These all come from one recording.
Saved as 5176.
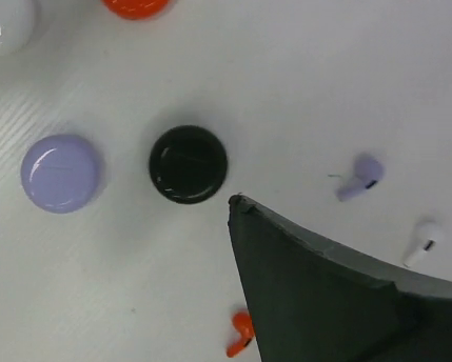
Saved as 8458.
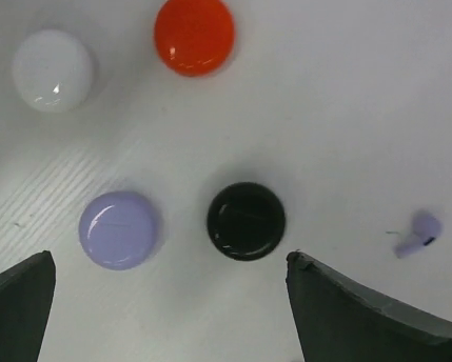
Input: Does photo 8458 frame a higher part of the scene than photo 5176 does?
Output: yes
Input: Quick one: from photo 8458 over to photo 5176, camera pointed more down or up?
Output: down
